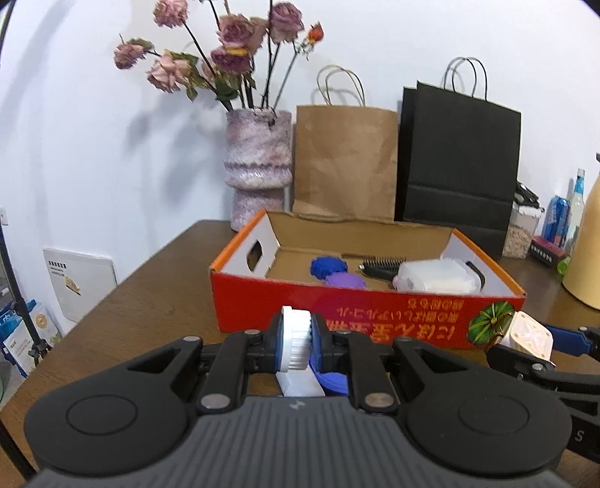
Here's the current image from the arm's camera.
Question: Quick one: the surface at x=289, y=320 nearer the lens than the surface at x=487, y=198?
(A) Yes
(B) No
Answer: A

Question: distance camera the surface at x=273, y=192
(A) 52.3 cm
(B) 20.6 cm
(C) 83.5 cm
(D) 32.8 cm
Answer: A

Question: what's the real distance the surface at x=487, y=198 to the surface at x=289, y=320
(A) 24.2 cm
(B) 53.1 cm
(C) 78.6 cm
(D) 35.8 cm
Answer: B

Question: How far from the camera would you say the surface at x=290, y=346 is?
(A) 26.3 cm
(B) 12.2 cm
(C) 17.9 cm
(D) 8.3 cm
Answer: B

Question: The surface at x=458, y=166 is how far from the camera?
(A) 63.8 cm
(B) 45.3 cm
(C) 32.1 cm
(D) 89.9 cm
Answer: B

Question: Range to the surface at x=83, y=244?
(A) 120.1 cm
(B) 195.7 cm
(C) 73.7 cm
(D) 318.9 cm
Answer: C

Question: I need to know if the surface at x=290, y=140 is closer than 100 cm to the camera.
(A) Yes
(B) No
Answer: A

